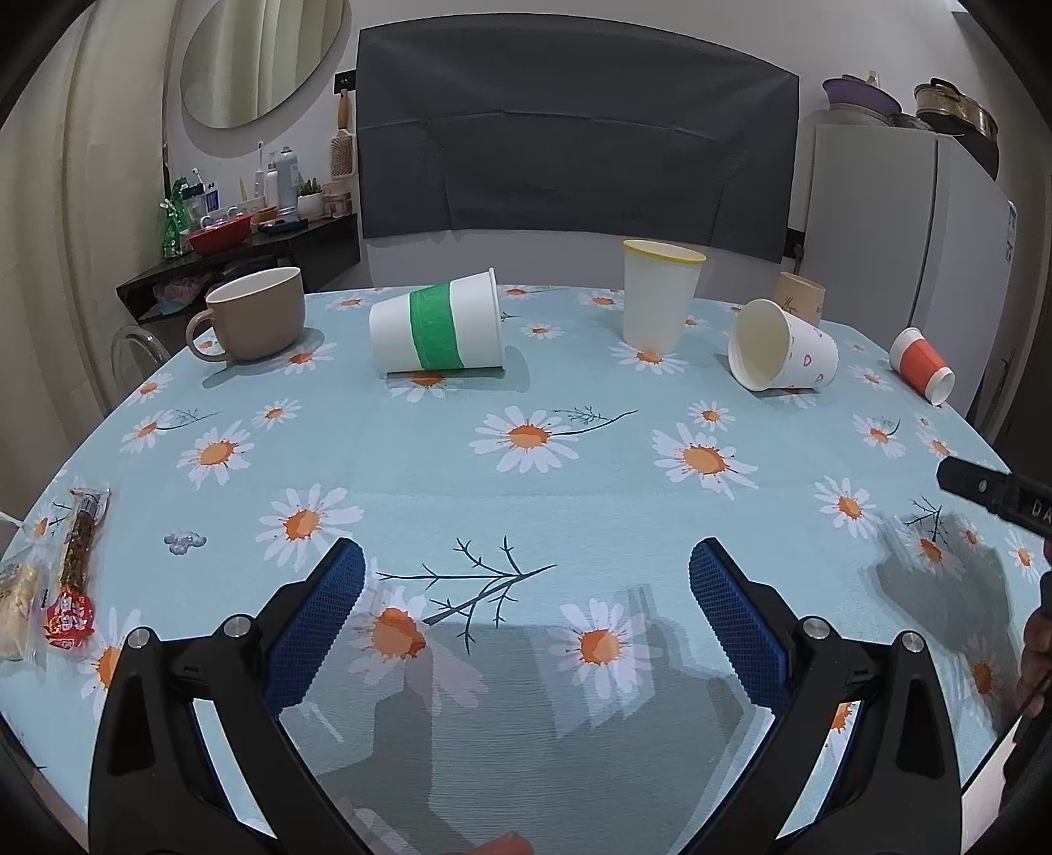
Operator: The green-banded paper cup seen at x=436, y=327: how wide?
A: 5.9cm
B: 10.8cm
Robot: A: 5.9cm
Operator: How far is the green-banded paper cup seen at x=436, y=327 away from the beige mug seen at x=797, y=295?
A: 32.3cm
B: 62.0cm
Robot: A: 32.3cm
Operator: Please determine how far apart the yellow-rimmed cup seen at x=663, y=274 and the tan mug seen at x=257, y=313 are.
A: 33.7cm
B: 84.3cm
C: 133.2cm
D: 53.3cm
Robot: A: 33.7cm
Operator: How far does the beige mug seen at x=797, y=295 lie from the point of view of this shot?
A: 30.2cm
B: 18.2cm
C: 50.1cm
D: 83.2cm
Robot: A: 30.2cm
